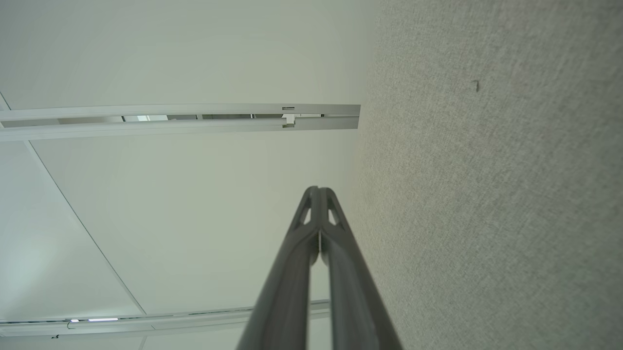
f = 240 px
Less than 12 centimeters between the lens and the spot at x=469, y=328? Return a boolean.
False
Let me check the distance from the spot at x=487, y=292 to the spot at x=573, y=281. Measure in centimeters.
~5.8 centimeters.
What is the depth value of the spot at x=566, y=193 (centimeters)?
~10.7 centimeters.
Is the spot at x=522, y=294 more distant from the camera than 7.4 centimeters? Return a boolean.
True
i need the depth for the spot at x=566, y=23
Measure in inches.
~4.0 inches.
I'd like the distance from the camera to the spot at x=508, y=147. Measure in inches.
~5.4 inches.
